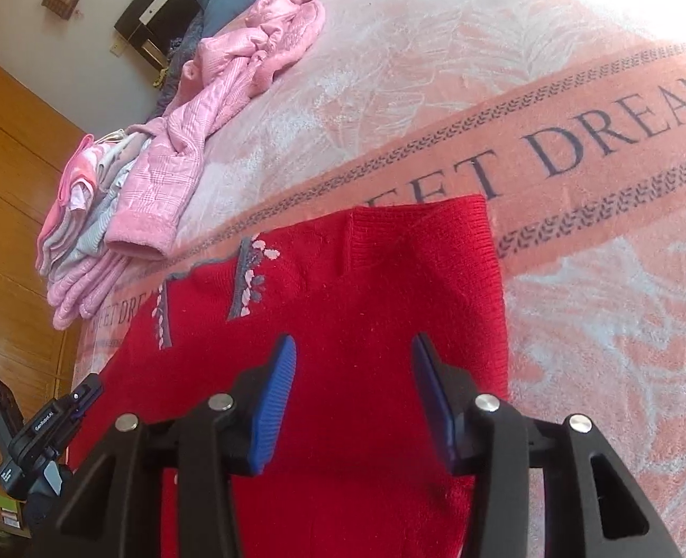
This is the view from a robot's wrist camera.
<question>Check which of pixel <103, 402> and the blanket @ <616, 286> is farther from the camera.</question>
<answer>It's pixel <103, 402>.</answer>
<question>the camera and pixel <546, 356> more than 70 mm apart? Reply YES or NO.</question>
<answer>YES</answer>
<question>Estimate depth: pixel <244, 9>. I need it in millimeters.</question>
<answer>Around 806 mm.</answer>
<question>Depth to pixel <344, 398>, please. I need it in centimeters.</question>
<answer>16.8 cm or so.</answer>
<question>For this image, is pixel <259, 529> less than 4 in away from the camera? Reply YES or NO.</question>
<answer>NO</answer>
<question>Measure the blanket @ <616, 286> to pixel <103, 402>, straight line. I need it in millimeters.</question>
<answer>Around 603 mm.</answer>
